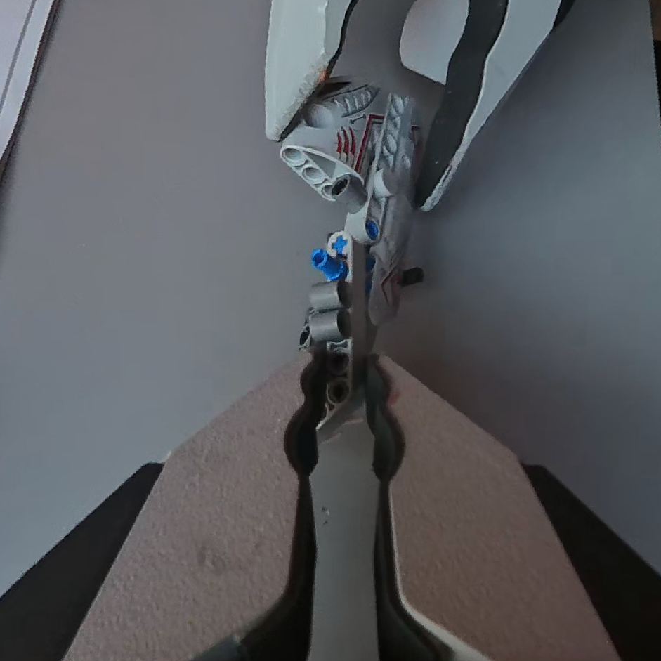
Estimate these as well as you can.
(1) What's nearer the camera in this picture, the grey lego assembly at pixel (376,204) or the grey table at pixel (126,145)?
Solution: the grey lego assembly
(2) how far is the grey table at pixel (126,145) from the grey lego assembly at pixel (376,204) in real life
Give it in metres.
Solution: about 0.100 m
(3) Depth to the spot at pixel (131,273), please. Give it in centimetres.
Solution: about 19.2 cm
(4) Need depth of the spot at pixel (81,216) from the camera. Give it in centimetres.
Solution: about 20.0 cm
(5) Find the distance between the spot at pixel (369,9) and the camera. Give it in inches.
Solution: about 10.3 in
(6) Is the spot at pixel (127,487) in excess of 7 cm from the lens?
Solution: yes
